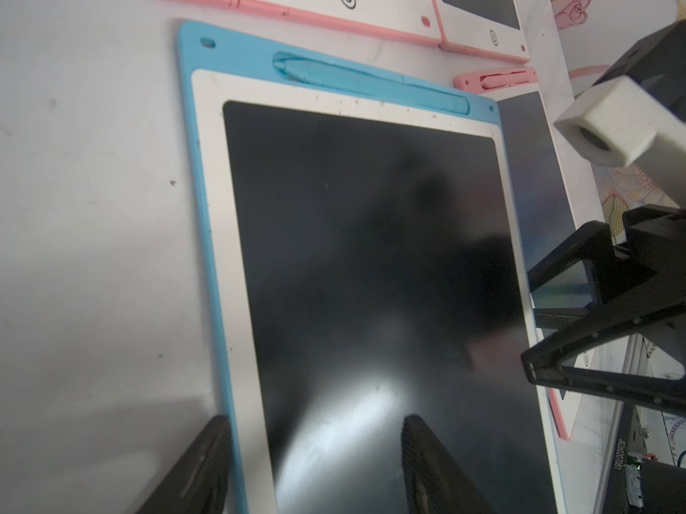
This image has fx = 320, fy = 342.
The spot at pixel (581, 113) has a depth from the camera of 14.4 cm.
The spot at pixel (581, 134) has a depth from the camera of 15.3 cm.
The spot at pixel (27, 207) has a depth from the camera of 7.1 cm.
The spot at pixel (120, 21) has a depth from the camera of 8.9 cm.
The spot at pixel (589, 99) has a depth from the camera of 14.7 cm.
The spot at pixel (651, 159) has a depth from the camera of 14.4 cm.
